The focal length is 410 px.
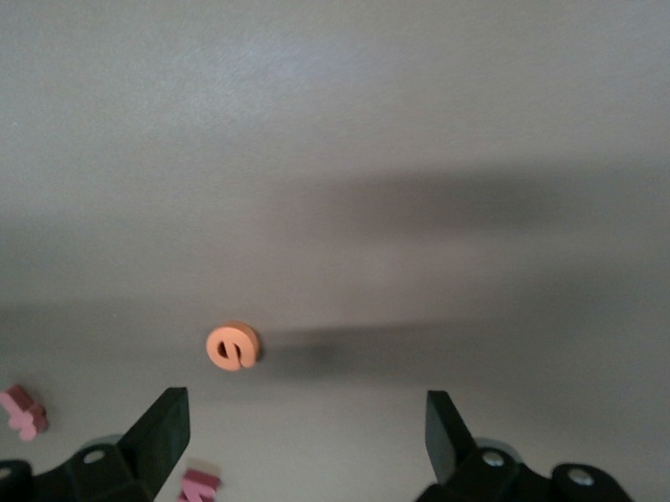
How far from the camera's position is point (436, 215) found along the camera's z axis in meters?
0.19

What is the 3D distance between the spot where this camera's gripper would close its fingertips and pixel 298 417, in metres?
0.07

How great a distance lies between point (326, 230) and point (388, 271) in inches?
1.46

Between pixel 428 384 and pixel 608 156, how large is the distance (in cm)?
14.0

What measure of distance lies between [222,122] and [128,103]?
46 millimetres

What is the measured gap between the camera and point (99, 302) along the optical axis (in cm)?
21.8

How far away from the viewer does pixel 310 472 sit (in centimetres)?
23.9

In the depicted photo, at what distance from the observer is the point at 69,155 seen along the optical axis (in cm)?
19.7

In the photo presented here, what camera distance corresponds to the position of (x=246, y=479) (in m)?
0.24

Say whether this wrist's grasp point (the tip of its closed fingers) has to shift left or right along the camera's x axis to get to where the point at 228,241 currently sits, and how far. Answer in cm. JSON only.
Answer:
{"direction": "left", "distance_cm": 4.4}

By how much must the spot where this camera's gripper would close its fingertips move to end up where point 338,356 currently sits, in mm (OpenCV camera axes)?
(11, -5, 52)

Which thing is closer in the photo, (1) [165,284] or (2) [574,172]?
(2) [574,172]

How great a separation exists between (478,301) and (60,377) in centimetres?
23.8

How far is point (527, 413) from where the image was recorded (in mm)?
217

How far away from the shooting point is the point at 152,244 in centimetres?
20.7

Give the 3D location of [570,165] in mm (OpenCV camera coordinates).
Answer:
(105, -39, 181)

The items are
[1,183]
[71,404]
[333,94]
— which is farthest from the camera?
[71,404]

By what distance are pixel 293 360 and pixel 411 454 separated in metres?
0.09

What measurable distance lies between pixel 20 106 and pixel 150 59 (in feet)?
0.23

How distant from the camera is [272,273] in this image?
0.21 m

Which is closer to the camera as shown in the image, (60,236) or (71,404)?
(60,236)

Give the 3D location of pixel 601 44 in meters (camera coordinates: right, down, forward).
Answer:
(0.110, -0.087, 0.167)

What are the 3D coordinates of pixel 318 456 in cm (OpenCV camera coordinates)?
(-1.1, 11.9, 23.5)

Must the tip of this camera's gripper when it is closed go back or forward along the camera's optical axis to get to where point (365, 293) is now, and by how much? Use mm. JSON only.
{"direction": "forward", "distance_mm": 41}

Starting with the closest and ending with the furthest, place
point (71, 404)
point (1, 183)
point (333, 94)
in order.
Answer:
point (333, 94) < point (1, 183) < point (71, 404)

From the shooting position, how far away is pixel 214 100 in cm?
18.6

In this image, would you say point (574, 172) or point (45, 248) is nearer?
point (574, 172)
